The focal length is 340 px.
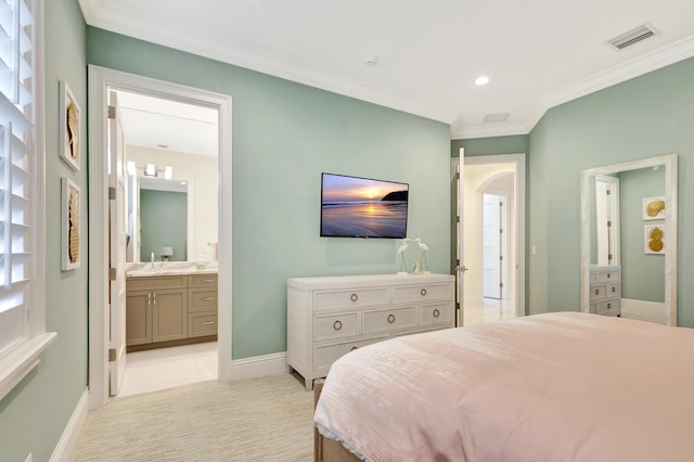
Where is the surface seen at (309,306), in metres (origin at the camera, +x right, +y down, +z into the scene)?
(-0.30, 0.60, 2.68)

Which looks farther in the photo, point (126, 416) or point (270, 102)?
point (270, 102)

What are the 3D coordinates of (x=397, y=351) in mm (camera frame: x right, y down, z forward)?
(202, 483, 1342)

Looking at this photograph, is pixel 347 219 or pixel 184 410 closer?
pixel 184 410

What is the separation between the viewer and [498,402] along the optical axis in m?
0.92

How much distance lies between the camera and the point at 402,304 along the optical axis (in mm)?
3123

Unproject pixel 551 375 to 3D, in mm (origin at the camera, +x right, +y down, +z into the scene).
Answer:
(641, 454, 1053)

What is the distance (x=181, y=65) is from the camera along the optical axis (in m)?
2.68

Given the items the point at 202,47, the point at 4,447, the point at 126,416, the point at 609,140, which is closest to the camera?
the point at 4,447

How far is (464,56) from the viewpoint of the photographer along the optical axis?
298 cm

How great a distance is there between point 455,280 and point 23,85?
382 cm

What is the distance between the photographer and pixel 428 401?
40.0 inches

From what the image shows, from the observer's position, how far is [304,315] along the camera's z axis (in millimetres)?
2725

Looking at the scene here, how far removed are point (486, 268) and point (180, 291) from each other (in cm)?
609

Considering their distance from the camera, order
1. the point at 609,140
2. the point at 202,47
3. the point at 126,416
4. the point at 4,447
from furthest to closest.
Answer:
the point at 609,140, the point at 202,47, the point at 126,416, the point at 4,447

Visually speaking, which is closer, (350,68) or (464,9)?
(464,9)

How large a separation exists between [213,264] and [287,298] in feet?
6.36

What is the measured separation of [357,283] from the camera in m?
2.89

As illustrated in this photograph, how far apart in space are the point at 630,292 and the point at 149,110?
16.9 feet

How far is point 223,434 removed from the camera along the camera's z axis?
6.64ft

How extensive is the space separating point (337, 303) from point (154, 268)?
2.73 meters

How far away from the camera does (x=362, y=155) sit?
3562mm

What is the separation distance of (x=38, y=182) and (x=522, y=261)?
470cm
